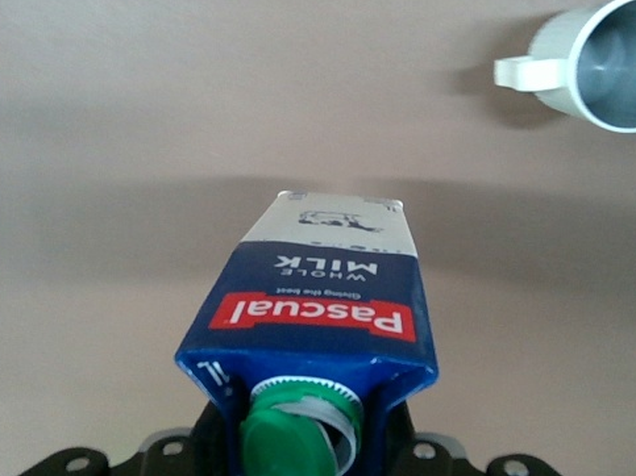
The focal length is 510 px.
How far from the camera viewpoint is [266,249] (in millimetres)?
175

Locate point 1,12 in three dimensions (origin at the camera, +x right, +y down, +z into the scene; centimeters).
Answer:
(-24.4, -17.5, 40.1)

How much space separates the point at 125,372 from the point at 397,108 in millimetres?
362

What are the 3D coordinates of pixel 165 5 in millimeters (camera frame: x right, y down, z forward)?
(-116, -177, 390)

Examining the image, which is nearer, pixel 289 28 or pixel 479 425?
pixel 289 28

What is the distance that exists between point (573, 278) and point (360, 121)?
0.234m

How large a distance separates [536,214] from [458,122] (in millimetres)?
105

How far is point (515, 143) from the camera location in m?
0.405

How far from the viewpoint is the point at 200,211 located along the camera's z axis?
44.6 cm

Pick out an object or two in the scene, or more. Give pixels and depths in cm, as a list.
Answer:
- cup (635, 57): 36.1 cm
- milk (311, 314): 13.7 cm

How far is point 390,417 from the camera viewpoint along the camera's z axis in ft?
0.436

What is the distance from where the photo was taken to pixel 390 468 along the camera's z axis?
0.122 meters

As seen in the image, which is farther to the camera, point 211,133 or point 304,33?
point 211,133

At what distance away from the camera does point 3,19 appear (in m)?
0.403

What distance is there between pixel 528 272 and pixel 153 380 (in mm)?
372

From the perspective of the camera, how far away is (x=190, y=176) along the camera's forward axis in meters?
0.436

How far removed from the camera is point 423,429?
51.0cm

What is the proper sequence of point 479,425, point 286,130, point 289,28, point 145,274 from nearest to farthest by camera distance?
point 289,28 → point 286,130 → point 145,274 → point 479,425
